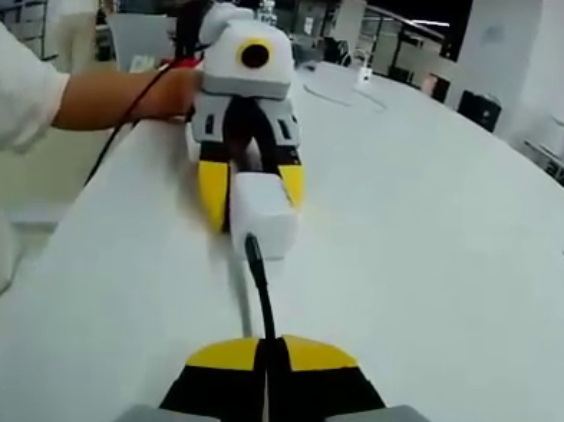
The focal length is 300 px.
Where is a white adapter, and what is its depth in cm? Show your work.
Location: (261, 211)
Edge pixels: (230, 216), (296, 216)
Apparent size = 296 - 230 = 66 px
True size ≈ 3.9 cm
Depth = focal length × true size / apparent size = 300 × 3.9 / 66 = 17.7 cm
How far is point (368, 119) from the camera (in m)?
0.565
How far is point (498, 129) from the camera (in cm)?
215.1
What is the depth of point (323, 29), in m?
5.413
